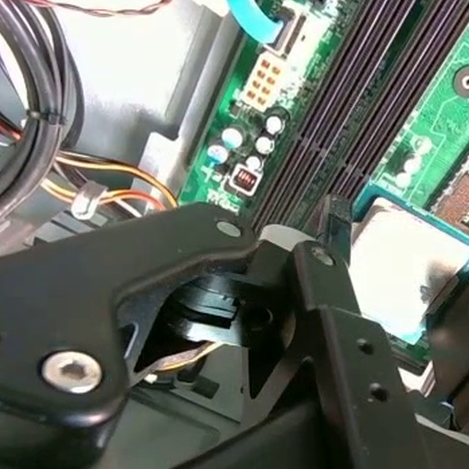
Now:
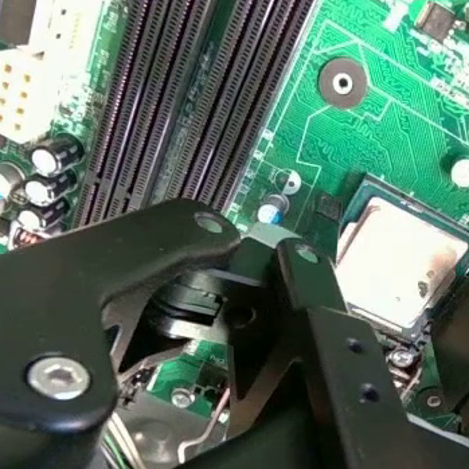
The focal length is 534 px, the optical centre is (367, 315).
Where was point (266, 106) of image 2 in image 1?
[421, 95]
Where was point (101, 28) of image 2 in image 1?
[320, 41]
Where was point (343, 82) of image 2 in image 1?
out of view
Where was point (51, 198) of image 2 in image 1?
[272, 148]
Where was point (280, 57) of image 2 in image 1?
[435, 64]
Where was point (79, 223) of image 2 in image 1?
[280, 167]
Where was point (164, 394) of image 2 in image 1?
hidden
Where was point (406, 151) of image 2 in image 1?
out of view
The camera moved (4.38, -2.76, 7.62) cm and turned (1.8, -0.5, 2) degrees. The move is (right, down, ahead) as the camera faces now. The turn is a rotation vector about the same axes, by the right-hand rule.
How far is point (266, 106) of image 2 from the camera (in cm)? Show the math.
In image 1: (421, 95)
Lens distortion: small
Corrected for the turn = (421, 95) rotated by (-1.8, 0.5, -2) degrees = (418, 112)
Shift in x = 418 − 266 = 152 px
Pixels from centre = 418 − 367 = 51 px
Depth = (focal length × move right − pixels from centre × move ahead) / shift = (534 × 4.38 − 51 × 7.62) / 152 = (2338.92 − 388.62) / 152 = 1950.3 / 152 = 12.8 cm
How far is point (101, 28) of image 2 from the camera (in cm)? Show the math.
In image 1: (320, 41)
Lens distortion: small
Corrected for the turn = (320, 41) rotated by (-1.8, 0.5, -2) degrees = (316, 64)
Shift in x = 316 − 101 = 215 px
Pixels from centre = 316 − 367 = -51 px
Depth = (focal length × move right − pixels from centre × move ahead) / shift = (534 × 4.38 − (-51) × 7.62) / 215 = (2338.92 − (-388.62)) / 215 = 2727.54 / 215 = 12.7 cm
